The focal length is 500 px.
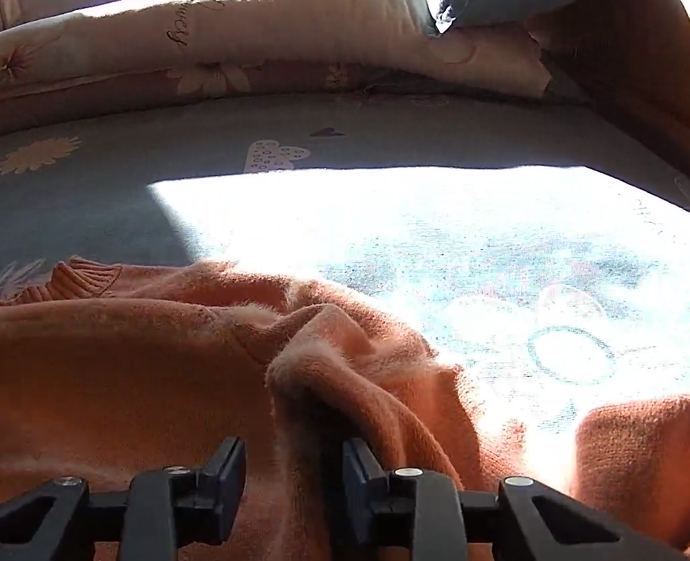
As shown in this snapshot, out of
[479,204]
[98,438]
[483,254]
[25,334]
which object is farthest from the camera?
[479,204]

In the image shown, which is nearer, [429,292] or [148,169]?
[429,292]

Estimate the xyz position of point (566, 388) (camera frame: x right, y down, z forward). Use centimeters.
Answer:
(11.7, 5.3, 24.2)

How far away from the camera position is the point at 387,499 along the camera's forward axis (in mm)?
96

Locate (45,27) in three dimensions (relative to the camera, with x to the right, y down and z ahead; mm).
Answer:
(-502, -462, 687)

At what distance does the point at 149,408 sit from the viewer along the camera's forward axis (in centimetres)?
21.3

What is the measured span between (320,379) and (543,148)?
18.78 inches

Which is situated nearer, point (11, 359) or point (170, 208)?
point (11, 359)

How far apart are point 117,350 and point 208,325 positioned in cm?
4.7

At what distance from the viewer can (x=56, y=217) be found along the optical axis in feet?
1.422

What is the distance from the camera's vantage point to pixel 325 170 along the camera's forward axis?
1.546 ft

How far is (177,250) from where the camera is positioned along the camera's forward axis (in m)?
0.362

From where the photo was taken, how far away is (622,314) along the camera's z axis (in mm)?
290

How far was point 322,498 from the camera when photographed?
0.145 m

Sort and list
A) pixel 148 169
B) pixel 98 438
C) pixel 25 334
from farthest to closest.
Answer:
1. pixel 148 169
2. pixel 25 334
3. pixel 98 438

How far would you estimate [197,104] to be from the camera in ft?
2.379

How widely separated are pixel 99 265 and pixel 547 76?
0.683 meters

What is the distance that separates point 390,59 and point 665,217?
1.590 ft

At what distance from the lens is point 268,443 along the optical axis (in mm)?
186

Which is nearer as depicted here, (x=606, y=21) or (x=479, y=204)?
(x=479, y=204)

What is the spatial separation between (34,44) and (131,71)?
19.7cm

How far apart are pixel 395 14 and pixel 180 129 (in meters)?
0.361

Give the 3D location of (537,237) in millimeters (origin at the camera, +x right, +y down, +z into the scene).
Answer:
(146, -34, 364)
